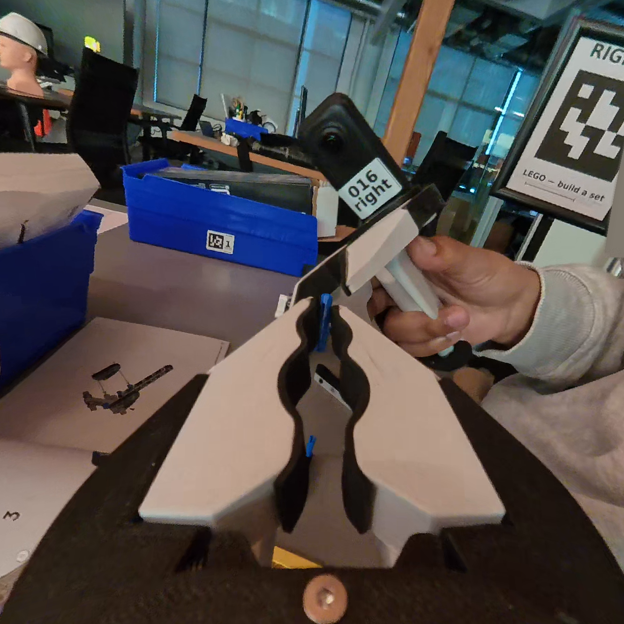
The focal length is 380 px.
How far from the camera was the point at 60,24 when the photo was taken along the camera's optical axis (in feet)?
16.740

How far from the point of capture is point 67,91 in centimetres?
353.5

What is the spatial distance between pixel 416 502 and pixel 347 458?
0.017 meters

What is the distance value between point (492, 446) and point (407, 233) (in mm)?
130

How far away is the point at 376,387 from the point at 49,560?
68mm

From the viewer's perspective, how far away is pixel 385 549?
211 mm

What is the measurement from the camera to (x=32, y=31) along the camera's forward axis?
2474mm

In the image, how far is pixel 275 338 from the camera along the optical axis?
0.363 feet

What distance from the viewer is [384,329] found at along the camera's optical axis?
0.254 m

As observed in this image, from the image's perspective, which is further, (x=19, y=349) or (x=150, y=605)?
(x=19, y=349)

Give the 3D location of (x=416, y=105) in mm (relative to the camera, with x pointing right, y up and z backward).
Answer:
(743, 1393, -2693)

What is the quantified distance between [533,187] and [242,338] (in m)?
0.705

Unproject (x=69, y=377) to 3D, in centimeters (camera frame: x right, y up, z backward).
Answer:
(-17.8, -5.2, -28.9)

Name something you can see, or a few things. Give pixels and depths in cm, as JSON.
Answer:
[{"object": "open instruction booklet", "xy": [101, 383], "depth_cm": 29.0}]

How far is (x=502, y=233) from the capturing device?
371.9 centimetres

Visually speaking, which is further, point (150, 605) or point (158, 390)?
point (158, 390)

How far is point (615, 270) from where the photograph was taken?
20.17 inches
